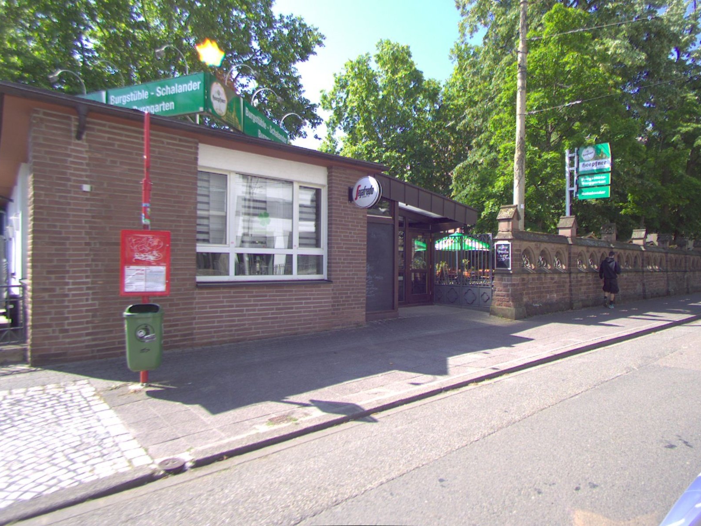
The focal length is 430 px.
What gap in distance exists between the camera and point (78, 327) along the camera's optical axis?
607 centimetres

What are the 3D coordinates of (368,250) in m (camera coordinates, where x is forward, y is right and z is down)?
(9.91, 0.41, -0.28)

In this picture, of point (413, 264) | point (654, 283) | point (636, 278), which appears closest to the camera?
point (413, 264)

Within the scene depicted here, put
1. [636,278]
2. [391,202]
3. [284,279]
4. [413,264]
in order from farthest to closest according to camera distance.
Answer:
[636,278]
[413,264]
[391,202]
[284,279]

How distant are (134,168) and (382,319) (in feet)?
19.0

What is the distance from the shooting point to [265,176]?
8.44m

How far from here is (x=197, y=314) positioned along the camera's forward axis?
280 inches

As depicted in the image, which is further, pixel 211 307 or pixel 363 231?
pixel 363 231

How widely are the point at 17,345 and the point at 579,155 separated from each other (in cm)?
1565

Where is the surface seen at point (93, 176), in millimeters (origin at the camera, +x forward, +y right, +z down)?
(6180, -3592, -1158)

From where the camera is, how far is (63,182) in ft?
19.6

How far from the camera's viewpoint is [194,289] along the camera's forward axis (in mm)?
7086

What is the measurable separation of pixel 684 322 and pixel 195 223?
12911 millimetres

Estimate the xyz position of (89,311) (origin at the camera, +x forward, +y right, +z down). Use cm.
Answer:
(616, -362, 65)

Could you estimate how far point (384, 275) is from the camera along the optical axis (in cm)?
1023

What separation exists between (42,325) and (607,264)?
15227mm

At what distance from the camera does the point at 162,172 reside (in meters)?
6.77

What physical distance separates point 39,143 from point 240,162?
9.47 feet

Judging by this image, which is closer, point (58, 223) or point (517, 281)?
point (58, 223)

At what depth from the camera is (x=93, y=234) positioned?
20.3 ft

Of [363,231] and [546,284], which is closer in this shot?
[363,231]

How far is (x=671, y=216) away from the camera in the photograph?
29526 millimetres

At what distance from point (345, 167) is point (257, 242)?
2361mm
